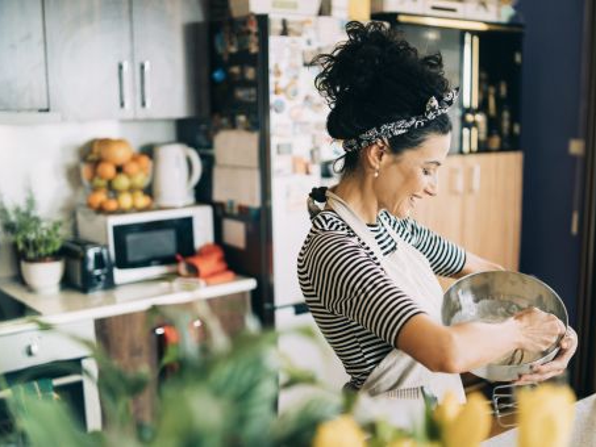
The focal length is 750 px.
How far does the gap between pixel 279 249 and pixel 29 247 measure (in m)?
0.98

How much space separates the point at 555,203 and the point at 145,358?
2.23m

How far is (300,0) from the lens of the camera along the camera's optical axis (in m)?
2.96

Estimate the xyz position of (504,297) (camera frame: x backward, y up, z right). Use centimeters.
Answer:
(-166, -17, 46)

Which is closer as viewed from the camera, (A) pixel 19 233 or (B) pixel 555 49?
(A) pixel 19 233

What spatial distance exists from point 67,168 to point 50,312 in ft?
2.59

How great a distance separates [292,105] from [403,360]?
1641mm

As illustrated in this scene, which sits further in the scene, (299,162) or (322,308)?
(299,162)

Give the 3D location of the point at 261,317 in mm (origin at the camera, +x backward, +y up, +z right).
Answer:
(-3084, -388, -152)

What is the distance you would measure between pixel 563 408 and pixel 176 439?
0.88ft

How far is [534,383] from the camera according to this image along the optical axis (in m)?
1.60

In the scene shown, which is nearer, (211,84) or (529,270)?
(211,84)

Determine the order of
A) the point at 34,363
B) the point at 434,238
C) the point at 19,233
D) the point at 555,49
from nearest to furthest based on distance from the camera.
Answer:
the point at 434,238, the point at 34,363, the point at 19,233, the point at 555,49

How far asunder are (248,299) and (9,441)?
8.24 ft

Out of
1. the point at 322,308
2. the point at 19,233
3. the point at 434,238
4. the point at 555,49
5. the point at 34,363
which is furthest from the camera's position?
the point at 555,49

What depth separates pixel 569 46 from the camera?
3669 millimetres

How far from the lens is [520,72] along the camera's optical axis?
370cm

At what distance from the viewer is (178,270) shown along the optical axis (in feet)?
10.3

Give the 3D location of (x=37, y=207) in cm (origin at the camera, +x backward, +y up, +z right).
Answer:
(-314, 7, -109)

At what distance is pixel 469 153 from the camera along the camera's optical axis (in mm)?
3594

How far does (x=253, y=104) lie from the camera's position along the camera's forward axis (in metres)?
2.97

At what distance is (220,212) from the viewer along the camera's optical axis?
327cm

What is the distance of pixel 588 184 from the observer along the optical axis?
3454mm
